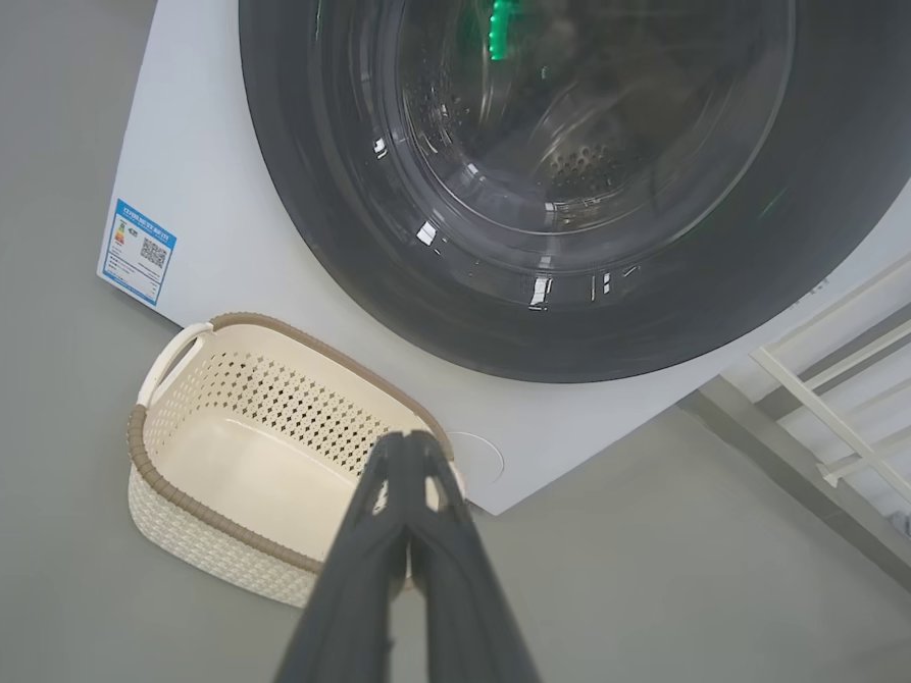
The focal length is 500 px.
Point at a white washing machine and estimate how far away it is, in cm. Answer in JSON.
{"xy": [532, 192], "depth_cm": 43.5}
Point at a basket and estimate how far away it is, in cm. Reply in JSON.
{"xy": [255, 426], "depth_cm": 56.0}
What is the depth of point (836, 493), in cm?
137.0
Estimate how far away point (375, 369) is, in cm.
54.3
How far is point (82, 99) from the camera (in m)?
0.698
